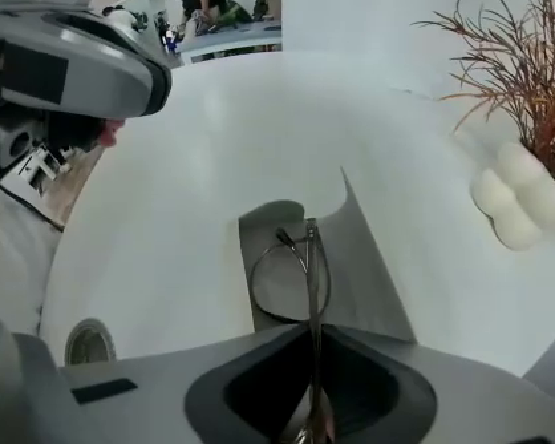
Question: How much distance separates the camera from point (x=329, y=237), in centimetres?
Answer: 14.8 centimetres

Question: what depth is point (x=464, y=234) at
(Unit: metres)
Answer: 0.131 metres

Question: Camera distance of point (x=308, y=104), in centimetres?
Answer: 27.1 centimetres

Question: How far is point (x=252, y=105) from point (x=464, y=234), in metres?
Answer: 0.315 metres

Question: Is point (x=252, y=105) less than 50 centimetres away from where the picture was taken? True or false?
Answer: true

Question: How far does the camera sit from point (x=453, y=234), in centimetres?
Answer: 13.3 centimetres

